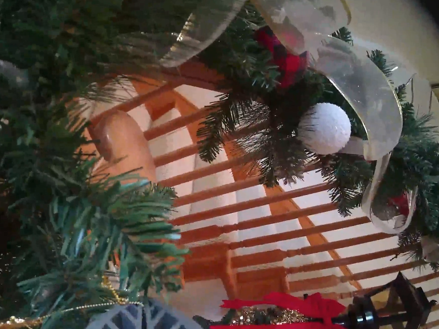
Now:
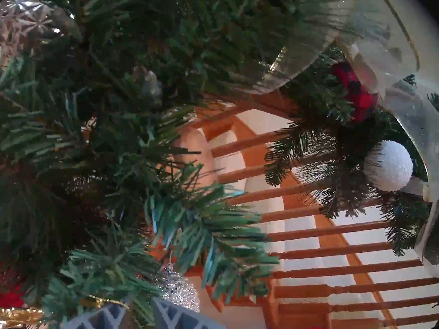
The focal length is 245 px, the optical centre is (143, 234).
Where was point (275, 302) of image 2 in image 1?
[233, 272]
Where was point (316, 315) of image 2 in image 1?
[274, 279]
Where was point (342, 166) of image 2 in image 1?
[275, 135]
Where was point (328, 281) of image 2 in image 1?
[281, 245]
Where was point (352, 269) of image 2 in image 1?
[304, 231]
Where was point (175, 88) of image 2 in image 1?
[46, 75]
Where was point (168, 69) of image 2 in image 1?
[28, 56]
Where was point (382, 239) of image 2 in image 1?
[329, 200]
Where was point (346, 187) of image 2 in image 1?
[282, 156]
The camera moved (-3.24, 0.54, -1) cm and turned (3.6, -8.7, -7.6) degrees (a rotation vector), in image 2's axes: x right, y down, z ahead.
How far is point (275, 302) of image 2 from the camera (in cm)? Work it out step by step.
Match in image 1: (233, 272)
Lens distortion: too large to triangulate
Depth ≈ 87.3 cm
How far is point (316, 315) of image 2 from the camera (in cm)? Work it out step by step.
Match in image 1: (274, 279)
Lens distortion: too large to triangulate
Depth ≈ 84.2 cm
